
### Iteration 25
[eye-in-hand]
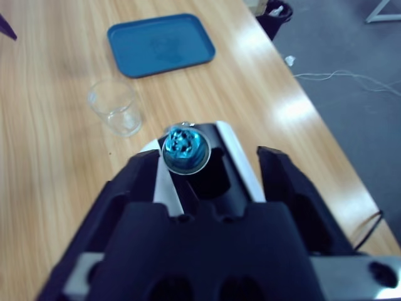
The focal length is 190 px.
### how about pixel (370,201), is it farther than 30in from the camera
No.


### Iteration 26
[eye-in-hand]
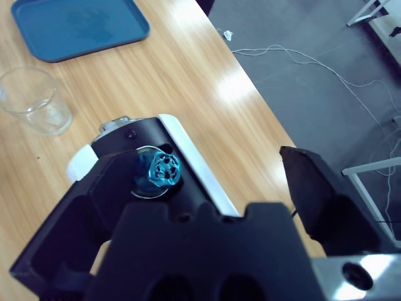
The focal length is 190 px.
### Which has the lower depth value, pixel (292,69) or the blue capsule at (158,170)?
That's the blue capsule at (158,170).

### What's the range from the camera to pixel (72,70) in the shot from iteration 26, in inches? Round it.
Roughly 14in from the viewpoint.

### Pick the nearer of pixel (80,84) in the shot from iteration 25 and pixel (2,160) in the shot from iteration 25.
Pixel (2,160) in the shot from iteration 25, by the look of it.

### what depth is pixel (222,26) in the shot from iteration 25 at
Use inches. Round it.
21in, roughly.

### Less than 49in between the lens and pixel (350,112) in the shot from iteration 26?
No.

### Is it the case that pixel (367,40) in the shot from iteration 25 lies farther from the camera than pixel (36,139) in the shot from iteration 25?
Yes.

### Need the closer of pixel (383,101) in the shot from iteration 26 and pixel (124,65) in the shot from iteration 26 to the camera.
Pixel (124,65) in the shot from iteration 26, it seems.

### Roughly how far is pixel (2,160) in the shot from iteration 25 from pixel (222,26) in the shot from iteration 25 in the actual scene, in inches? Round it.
It comes to 24in.

